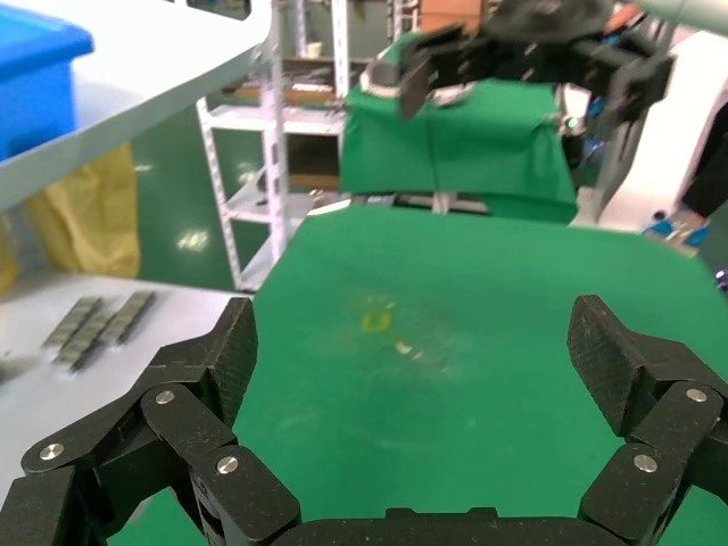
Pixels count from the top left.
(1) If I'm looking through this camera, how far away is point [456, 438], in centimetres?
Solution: The range from the camera to point [456, 438] is 45.9 centimetres.
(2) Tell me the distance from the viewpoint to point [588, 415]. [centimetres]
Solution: The estimated depth of point [588, 415] from the camera is 48.1 centimetres.
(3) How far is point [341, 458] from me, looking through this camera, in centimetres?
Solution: The camera is separated from point [341, 458] by 43.9 centimetres.
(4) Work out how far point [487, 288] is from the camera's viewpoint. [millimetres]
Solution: The estimated depth of point [487, 288] from the camera is 647 millimetres.
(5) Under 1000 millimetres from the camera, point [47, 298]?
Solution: yep
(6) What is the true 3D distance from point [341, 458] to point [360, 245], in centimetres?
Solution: Going straight from point [341, 458] to point [360, 245] covers 35.4 centimetres.
